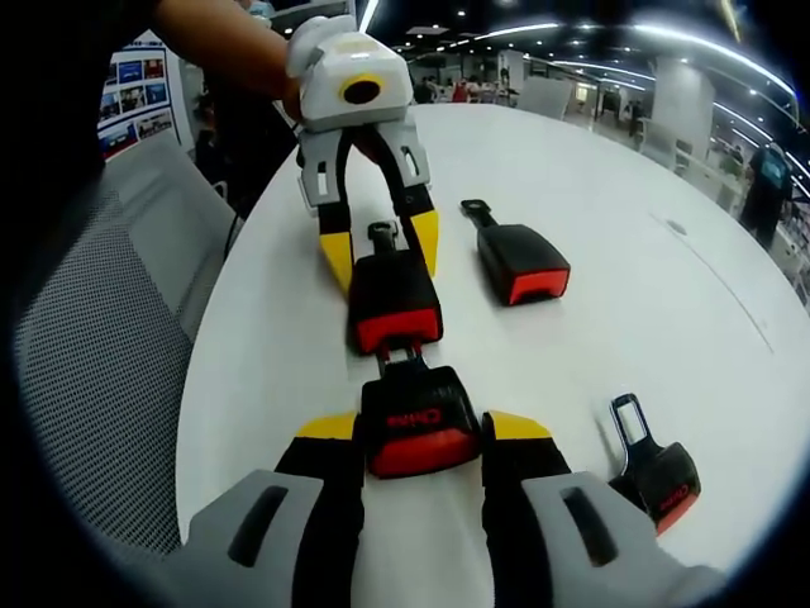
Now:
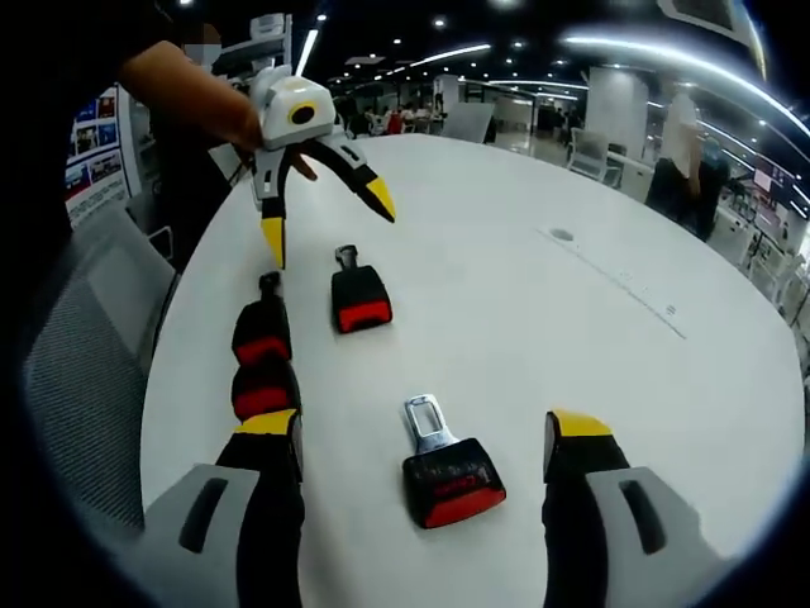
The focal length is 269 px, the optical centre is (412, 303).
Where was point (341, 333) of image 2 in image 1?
[503, 306]
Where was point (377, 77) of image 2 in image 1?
[440, 49]
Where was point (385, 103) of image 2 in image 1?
[448, 74]
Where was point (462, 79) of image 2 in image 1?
[527, 56]
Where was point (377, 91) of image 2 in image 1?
[440, 62]
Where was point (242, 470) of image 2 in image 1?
on the gripper
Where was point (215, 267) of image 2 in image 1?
[292, 214]
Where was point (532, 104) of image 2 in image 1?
[596, 89]
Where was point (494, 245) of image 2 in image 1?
[621, 226]
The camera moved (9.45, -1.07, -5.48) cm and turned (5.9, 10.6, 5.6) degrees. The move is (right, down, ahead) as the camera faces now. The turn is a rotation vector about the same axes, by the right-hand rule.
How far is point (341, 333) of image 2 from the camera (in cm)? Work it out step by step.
Match in image 1: (503, 306)
Lens distortion: small
With the camera's turn undone = (503, 306) rotated by (-5.9, -10.6, -5.6) degrees = (452, 327)
Disparity in x = 452 - 341 = 111 px
Pixels from centre = 452 - 412 = 40 px
Depth = (focal length · move right - pixels from centre · move ahead) / disparity = (269 · 9.45 - 40 · (-5.48)) / 111 = (2542.05 - (-219.2)) / 111 = 2761.25 / 111 = 24.9 cm
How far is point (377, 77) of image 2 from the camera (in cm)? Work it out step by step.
Match in image 1: (440, 49)
Lens distortion: too large to triangulate
Depth by eye ≈ 452.6 cm
